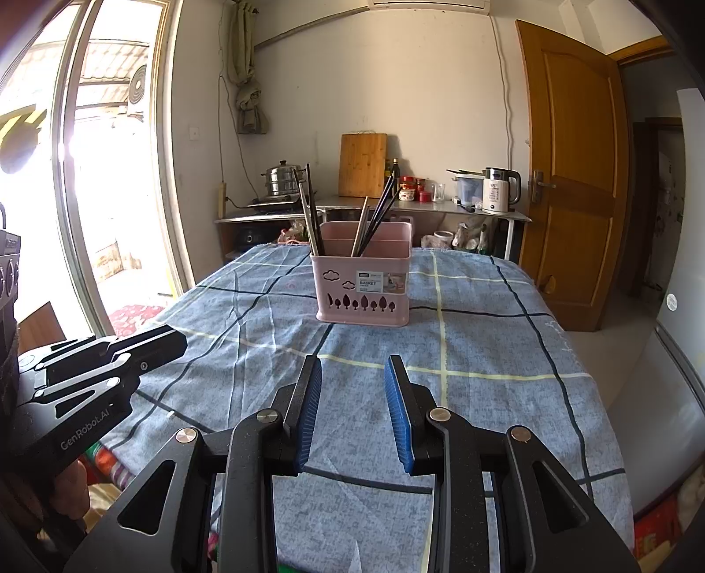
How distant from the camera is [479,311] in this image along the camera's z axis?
16.98 inches

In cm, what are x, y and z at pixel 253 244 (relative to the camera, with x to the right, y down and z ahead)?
(-64.2, -33.9, 170.0)

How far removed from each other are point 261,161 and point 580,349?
101.61 inches

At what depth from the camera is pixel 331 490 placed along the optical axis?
7.47 inches

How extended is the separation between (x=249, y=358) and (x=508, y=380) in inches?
13.45

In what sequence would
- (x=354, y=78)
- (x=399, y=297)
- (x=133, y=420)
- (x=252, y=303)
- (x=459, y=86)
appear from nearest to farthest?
(x=133, y=420) < (x=399, y=297) < (x=252, y=303) < (x=459, y=86) < (x=354, y=78)

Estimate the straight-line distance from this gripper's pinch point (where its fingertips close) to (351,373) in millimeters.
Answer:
203

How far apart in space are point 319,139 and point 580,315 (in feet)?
7.159

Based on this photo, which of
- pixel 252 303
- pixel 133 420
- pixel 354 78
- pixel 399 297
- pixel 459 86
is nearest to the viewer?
pixel 133 420

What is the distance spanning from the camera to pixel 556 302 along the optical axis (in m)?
1.373

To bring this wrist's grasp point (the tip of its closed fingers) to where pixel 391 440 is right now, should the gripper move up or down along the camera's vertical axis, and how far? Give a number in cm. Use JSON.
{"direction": "down", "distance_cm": 10.3}

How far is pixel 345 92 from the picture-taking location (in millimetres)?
1458

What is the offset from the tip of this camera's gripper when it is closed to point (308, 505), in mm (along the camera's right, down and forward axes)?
(-36, 139, 47)

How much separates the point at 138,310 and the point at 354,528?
258.6 centimetres

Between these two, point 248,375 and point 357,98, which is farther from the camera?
point 357,98

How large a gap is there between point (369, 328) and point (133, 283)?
3.343 m

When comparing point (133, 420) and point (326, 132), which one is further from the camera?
point (326, 132)

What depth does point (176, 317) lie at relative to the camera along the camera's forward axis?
1.495ft

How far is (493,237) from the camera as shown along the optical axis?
5.128ft

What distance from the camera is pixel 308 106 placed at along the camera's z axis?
61.20 inches

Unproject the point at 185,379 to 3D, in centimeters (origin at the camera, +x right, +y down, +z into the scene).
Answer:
(-22.4, 11.4, 30.7)

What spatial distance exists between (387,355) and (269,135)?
1.957 metres

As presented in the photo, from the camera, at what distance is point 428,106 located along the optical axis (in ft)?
4.524

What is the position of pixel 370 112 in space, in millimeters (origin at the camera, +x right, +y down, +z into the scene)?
(131, -1213, 1493)

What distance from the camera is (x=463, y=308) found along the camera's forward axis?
1.452 feet

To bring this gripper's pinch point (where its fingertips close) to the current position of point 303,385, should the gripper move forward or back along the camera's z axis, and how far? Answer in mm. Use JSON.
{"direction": "back", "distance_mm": 31}

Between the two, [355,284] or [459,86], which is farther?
[459,86]
